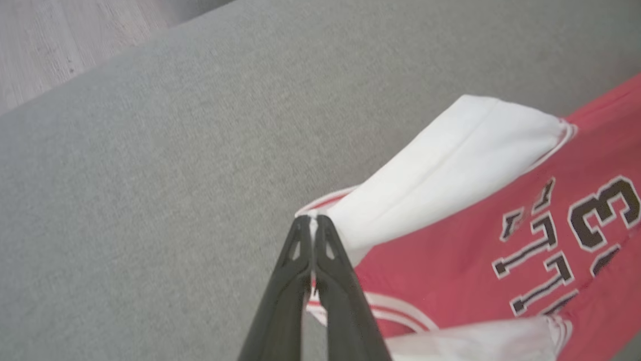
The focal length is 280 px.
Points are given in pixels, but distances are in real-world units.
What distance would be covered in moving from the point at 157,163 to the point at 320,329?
185 millimetres

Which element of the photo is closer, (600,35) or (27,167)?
(27,167)

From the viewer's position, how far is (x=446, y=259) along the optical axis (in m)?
0.21

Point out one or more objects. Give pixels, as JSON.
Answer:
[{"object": "white shoulder strap", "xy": [459, 158]}]

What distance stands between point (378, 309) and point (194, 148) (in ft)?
0.63

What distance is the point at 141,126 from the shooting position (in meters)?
0.23

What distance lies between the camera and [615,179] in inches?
9.18

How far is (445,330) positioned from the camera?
18.5cm

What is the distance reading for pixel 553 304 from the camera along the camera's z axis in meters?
0.20

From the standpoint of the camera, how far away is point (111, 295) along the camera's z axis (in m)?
0.19

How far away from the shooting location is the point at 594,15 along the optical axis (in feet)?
0.95

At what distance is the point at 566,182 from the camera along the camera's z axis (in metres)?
0.23

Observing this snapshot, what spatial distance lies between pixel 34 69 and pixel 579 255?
3.632 ft

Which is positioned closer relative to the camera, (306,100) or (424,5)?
(306,100)

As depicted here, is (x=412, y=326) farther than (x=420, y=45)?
No

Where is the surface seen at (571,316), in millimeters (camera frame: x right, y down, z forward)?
(191, 103, 198)

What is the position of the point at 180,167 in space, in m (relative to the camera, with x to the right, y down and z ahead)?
(-0.114, -0.010, 0.222)

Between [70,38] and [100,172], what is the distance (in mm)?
774
